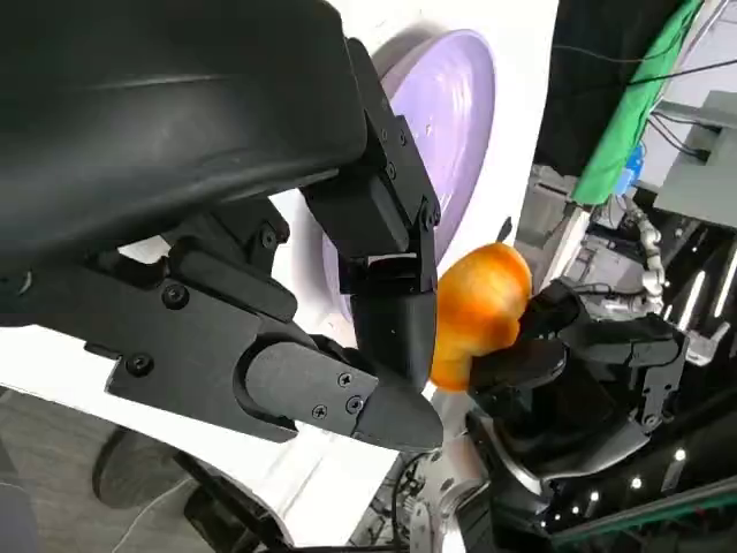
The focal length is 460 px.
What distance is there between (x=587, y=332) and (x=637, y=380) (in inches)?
1.30

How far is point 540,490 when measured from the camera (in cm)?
23.8

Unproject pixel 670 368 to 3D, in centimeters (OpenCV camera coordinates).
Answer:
(14.6, 4.4, 22.1)

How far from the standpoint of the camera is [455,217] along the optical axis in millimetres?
390

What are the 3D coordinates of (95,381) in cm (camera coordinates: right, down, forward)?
(-10.4, 3.9, 16.8)

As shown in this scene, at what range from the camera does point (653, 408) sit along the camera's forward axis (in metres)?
0.220

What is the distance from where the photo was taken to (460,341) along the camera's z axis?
21.9 cm

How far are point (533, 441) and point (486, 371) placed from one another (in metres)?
0.053

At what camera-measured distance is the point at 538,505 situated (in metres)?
0.241

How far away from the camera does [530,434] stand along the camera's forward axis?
238 mm

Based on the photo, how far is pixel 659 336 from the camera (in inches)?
8.68

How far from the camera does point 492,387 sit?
220mm

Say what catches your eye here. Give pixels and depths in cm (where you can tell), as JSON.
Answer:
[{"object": "held roll", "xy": [478, 305], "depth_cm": 21.6}, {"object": "plate", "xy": [454, 111]}]
